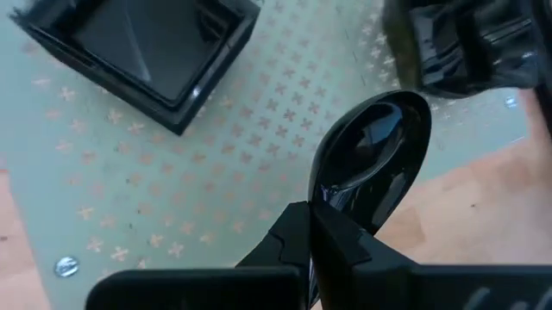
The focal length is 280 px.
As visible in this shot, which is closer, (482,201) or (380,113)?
(380,113)

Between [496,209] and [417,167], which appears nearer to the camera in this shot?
[417,167]

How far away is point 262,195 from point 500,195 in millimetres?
414

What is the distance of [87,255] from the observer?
127 mm

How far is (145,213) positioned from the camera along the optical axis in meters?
0.135

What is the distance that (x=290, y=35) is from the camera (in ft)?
0.549

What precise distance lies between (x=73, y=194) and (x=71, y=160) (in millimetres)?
16

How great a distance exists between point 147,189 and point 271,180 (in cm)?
6.3

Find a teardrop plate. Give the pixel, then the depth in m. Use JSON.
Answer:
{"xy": [373, 155], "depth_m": 0.119}

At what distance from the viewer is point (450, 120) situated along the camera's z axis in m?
0.194

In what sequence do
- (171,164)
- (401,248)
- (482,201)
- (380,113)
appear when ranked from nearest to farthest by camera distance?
(380,113)
(171,164)
(401,248)
(482,201)

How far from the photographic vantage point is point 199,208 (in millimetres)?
143

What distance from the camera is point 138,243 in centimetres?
13.3

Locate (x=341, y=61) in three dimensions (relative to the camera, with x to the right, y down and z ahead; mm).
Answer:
(40, -61, 175)

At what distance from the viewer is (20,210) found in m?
0.121

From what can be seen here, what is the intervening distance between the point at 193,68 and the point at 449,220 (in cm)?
38.6

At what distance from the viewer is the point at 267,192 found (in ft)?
0.503

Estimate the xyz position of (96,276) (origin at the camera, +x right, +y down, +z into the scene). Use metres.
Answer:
(-0.084, 0.055, 0.127)
